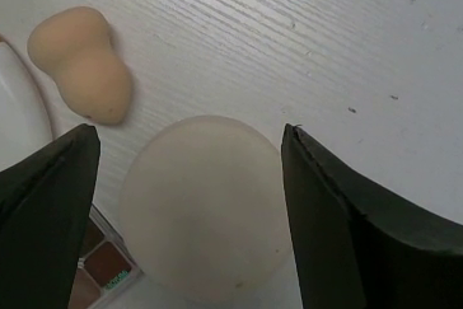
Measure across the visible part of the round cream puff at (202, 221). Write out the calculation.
True size ≈ 9.0 cm
Edges: (191, 117), (212, 302)
Size in pixels = √((212 − 191)² + (302 − 117)²) = 186 px
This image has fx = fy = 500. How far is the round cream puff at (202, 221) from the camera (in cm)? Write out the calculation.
Depth = focal length × true size / size in pixels = 500 × 9.0 / 186 = 24.2 cm
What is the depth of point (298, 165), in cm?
12.6
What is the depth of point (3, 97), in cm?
23.4
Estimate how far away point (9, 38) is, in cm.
25.6
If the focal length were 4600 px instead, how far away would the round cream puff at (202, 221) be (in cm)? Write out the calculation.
Depth = focal length × true size / size in pixels = 4600 × 9.0 / 186 = 222.6 cm
